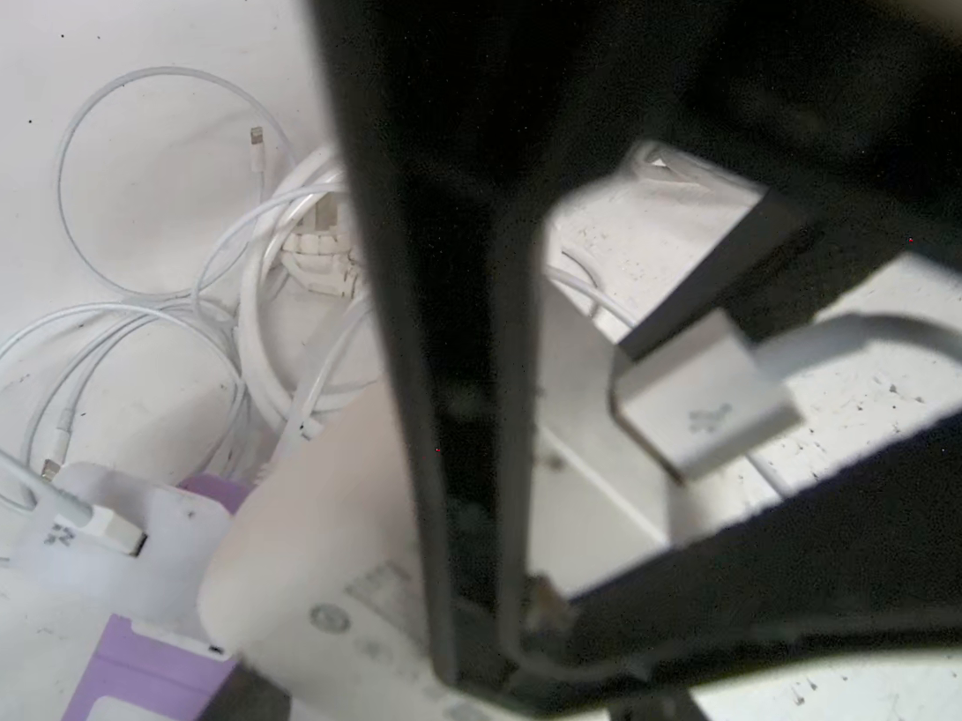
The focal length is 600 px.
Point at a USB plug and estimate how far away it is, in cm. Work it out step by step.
Pixel: (704, 398)
Edge pixels: (640, 443), (760, 365)
Size in pixels = √((760 − 640)² + (443 − 365)²) = 143 px
Physical size ≈ 1.4 cm
Depth = focal length × physical size ÷ size in pixels = 600 × 1.4 ÷ 143 = 5.9 cm
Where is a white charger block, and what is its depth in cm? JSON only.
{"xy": [333, 619], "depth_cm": 7.1}
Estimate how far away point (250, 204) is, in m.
0.313
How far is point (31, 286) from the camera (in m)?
0.288
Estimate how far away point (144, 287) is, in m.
0.286
